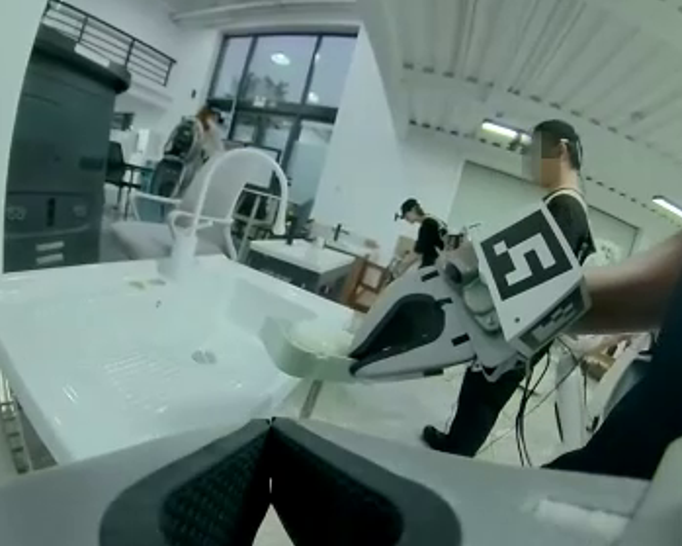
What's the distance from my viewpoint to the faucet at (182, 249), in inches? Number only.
24.7
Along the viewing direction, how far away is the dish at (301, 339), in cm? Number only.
25.3
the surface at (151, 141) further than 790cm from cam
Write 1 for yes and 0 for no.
0
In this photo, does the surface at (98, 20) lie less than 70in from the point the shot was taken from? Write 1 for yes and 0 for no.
0
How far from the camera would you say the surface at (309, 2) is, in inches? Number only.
165.6
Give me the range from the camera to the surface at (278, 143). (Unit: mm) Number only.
5625
